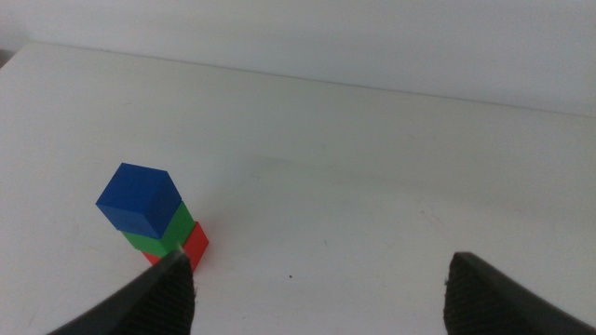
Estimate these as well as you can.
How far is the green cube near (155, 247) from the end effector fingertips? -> 14.0 inches.
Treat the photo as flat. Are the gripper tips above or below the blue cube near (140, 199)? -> Below.
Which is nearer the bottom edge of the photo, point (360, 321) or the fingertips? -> Point (360, 321).
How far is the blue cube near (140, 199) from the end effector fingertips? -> 12.2 inches.
